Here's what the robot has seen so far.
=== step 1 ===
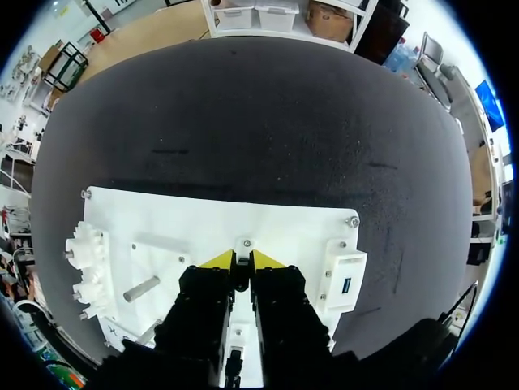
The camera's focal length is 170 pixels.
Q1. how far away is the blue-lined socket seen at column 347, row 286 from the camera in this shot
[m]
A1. About 0.097 m

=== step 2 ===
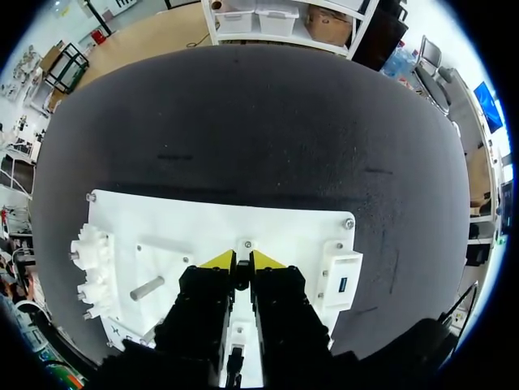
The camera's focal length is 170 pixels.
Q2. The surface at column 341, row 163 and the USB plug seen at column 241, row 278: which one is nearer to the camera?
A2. The USB plug seen at column 241, row 278

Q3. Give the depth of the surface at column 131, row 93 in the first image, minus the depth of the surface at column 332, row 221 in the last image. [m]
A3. 0.026 m

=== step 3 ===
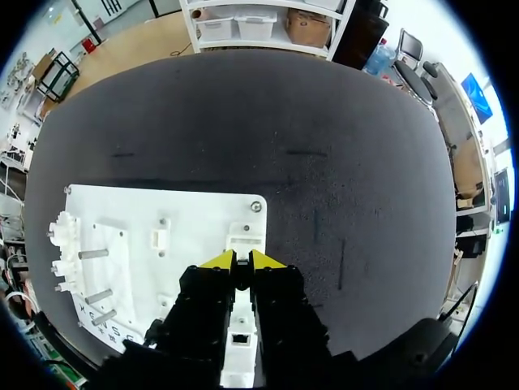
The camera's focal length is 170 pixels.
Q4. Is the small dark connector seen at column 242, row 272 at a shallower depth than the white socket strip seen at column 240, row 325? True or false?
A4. True

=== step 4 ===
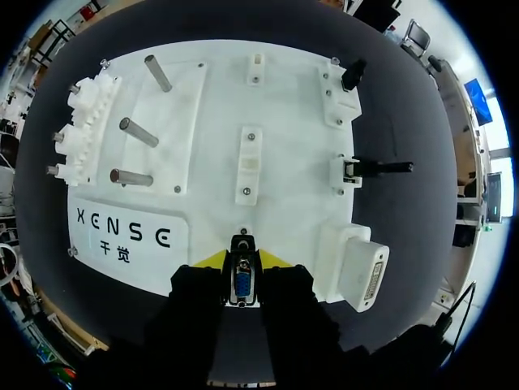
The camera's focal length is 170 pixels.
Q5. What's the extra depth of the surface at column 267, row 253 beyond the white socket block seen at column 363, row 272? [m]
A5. About 0.031 m

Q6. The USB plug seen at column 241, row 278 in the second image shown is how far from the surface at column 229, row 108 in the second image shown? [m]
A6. About 0.152 m

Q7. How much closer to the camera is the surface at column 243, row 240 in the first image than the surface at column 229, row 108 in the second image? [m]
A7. 0.036 m

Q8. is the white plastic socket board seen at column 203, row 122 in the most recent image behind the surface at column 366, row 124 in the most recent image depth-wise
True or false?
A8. False

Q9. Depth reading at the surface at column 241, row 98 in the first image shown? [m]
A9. About 0.150 m

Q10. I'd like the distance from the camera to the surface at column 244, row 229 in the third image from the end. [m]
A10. About 0.135 m

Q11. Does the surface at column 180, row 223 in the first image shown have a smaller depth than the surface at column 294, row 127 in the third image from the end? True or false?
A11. True

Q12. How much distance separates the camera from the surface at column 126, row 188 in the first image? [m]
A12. About 0.143 m

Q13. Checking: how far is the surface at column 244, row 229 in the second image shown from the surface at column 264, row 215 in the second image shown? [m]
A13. About 0.020 m

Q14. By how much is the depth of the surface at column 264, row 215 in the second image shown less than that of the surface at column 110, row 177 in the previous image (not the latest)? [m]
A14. 0.024 m

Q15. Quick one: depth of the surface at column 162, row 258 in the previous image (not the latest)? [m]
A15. About 0.138 m

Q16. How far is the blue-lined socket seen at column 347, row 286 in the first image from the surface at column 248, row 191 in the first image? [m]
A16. About 0.109 m

